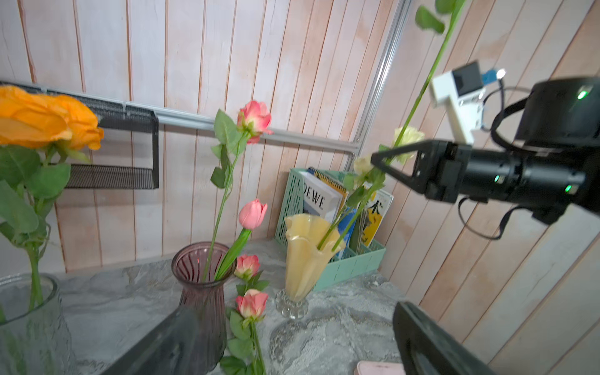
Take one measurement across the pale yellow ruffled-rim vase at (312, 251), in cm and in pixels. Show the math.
True size ≈ 23.9 cm
Edges: (305, 314), (317, 216)
Size in pixels = √((317 − 305)² + (314 − 216)²) = 99 px
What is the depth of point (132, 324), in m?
0.429
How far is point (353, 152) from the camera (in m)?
0.881
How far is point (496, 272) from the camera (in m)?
0.564
